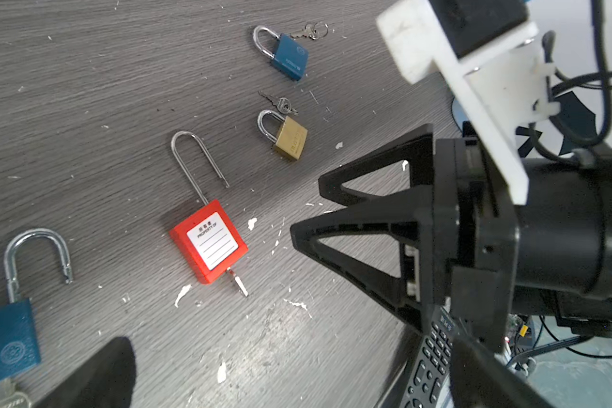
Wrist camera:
Prompt: If the silver key @ x=10, y=405 and the small brass padlock @ x=287, y=141 were packed into a tray keeping their left-to-right order from the photo, which end would the silver key @ x=10, y=405 go in, right or left?
Response: Left.

Prompt: Packing a shelf left to right in the order shown in the photo, does the silver key @ x=10, y=405 go in after or before the small blue padlock @ x=291, y=58?
Response: Before.

